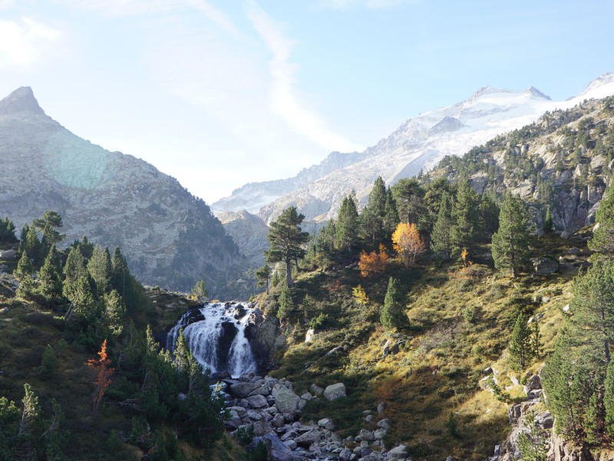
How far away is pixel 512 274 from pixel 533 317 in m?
14.2

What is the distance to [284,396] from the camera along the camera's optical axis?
173 feet

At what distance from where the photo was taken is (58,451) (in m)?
23.4

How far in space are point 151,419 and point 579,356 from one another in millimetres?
39223

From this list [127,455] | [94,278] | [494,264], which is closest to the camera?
[127,455]

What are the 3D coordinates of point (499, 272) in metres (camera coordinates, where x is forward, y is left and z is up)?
(63.72, -34.75, -7.56)

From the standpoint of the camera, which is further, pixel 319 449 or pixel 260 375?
pixel 260 375

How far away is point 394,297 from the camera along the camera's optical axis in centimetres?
6019

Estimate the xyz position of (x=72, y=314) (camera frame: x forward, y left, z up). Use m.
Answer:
(45.06, 29.97, -10.74)

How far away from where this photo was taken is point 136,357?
40688mm

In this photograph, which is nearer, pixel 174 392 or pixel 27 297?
pixel 174 392

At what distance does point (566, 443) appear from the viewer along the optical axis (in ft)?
84.5

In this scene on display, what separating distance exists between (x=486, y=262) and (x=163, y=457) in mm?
64071

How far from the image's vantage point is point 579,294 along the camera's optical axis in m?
33.6

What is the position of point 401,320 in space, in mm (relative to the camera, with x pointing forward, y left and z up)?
(59562, -15884, -15106)

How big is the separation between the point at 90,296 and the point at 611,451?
55075 millimetres

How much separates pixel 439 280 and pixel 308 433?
40.5 metres

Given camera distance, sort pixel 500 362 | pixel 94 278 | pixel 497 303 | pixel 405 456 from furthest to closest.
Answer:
pixel 94 278 → pixel 497 303 → pixel 500 362 → pixel 405 456

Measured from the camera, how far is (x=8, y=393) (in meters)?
28.5

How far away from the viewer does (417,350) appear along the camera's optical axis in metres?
53.6

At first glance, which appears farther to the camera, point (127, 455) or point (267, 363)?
point (267, 363)

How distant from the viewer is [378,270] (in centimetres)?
7962

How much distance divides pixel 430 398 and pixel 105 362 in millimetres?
38576
